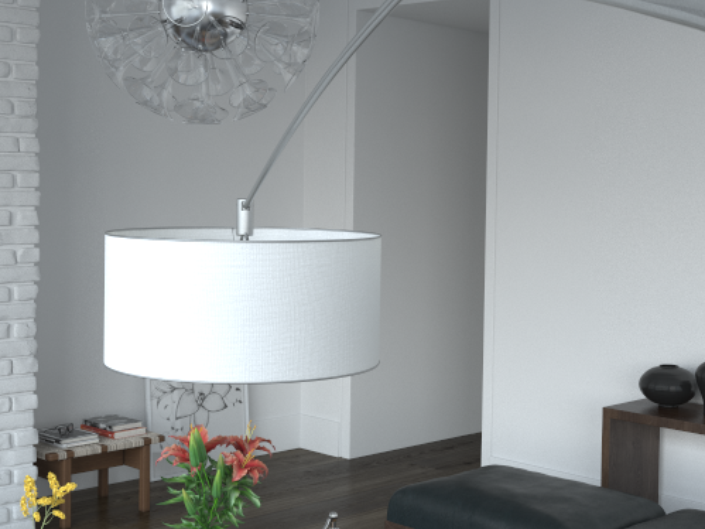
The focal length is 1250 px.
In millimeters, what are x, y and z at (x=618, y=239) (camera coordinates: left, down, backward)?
(-1186, -111, -5554)

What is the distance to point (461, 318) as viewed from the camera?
7.47m

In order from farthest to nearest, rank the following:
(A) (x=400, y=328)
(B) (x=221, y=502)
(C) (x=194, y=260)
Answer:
(A) (x=400, y=328) > (B) (x=221, y=502) > (C) (x=194, y=260)

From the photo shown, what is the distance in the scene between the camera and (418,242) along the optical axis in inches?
283

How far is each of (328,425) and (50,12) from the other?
8.76 feet

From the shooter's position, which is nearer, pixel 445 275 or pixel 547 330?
pixel 547 330

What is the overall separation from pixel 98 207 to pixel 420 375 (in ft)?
7.11

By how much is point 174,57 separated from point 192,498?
107 cm

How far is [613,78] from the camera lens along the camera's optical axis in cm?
553

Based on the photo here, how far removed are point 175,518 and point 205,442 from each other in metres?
2.78

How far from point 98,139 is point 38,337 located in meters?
0.99

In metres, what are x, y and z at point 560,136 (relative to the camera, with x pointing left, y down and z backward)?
(-0.96, -0.59, -5.76)

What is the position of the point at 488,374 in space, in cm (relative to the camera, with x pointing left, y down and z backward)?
(-67, 54, -615)

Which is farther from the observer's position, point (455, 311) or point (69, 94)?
point (455, 311)

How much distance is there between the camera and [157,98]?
9.43 ft

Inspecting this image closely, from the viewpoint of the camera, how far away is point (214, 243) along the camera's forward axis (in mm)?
1767

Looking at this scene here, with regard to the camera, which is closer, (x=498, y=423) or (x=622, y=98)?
(x=622, y=98)

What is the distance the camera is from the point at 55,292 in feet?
19.8

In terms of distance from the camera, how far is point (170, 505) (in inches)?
233

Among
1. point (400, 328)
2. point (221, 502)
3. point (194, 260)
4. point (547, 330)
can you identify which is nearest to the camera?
point (194, 260)

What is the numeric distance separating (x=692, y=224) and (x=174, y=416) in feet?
9.21

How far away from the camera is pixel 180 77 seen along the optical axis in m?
2.81

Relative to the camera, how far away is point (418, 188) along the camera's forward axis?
7149 mm
